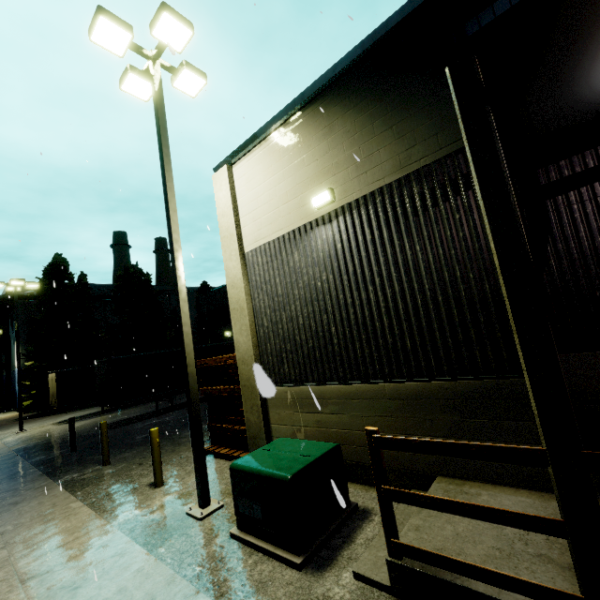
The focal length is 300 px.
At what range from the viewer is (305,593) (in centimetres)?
349

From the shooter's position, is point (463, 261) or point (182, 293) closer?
point (463, 261)

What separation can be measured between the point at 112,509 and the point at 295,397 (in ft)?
15.1

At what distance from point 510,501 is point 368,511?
205 cm

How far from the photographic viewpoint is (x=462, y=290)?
4609 millimetres

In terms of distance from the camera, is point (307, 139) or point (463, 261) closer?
point (463, 261)

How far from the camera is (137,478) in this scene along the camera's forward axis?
7.98 meters

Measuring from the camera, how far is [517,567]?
9.59 ft

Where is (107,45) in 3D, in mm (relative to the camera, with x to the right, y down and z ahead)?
(-4172, -5512, 6496)

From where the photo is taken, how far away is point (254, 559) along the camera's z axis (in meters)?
4.20

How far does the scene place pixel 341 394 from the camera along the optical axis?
19.8ft

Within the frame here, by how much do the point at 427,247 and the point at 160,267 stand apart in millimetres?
63034

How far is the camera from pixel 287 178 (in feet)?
22.8

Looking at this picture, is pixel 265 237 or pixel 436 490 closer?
pixel 436 490

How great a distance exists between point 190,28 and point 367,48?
3.90 metres

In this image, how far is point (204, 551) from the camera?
454 centimetres

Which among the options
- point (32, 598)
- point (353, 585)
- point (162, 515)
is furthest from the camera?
point (162, 515)

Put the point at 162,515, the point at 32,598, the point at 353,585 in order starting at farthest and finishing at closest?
the point at 162,515, the point at 32,598, the point at 353,585

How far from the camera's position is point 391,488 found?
3.29m

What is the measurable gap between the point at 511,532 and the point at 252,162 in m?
8.35

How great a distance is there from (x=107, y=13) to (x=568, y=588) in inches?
429

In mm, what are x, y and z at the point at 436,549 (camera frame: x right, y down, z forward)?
(1508, 2762, 3316)

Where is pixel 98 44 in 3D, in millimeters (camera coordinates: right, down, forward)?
(-4320, -5489, 6445)
